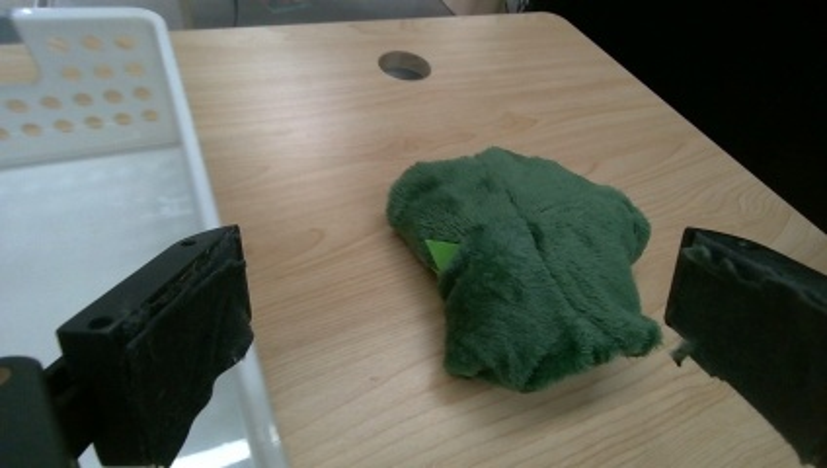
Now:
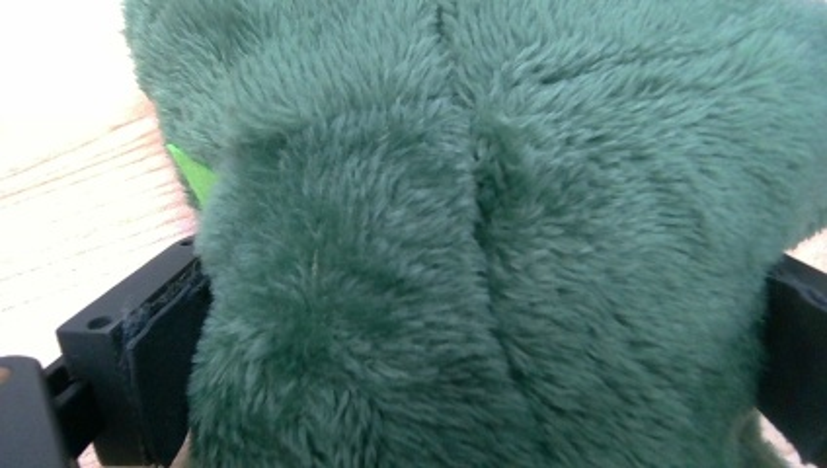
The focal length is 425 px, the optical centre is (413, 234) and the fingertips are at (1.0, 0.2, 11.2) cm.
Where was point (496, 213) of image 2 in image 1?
[539, 241]
